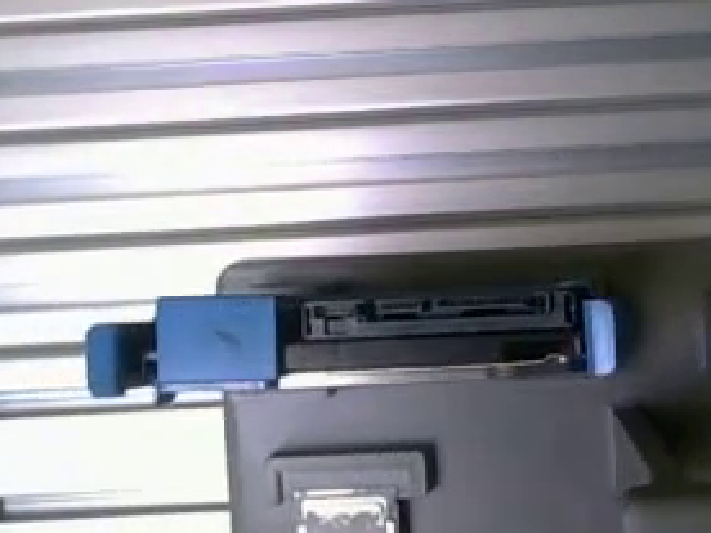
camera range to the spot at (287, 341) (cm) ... 23.1
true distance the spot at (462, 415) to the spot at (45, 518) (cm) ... 16.4
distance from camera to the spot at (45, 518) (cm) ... 40.5
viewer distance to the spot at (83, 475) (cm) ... 40.2
